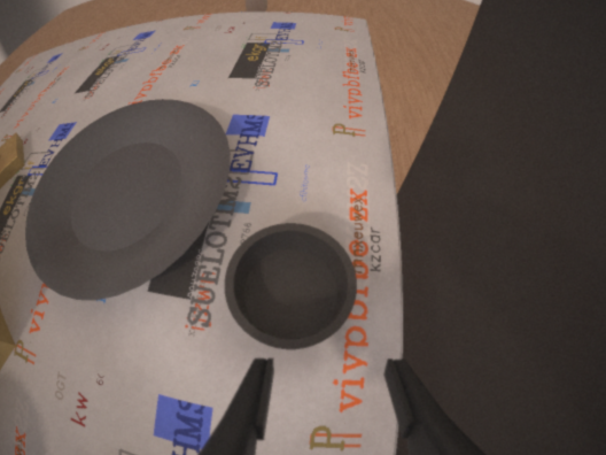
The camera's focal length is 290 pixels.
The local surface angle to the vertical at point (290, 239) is 7°.
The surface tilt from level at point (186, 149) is 27°.
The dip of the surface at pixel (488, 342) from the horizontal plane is 90°.
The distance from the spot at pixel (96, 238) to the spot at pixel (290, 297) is 12.1 cm.
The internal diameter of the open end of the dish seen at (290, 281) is 4.8 cm.
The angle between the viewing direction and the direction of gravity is 29°.
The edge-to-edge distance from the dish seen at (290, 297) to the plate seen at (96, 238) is 2.2 cm.
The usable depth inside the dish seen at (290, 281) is 1.6 cm.
